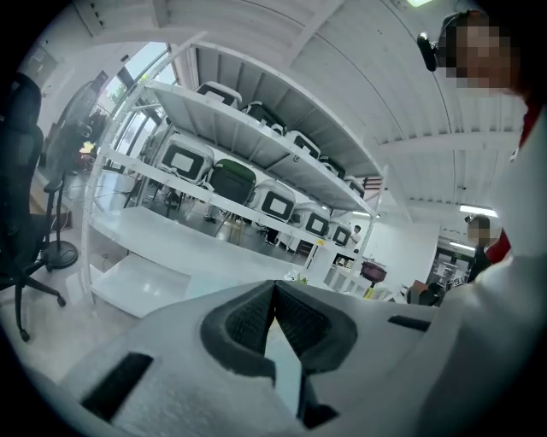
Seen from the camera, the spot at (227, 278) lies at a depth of 62.2 centimetres.
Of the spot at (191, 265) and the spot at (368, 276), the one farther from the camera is the spot at (368, 276).
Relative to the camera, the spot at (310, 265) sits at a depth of 154.9 centimetres.
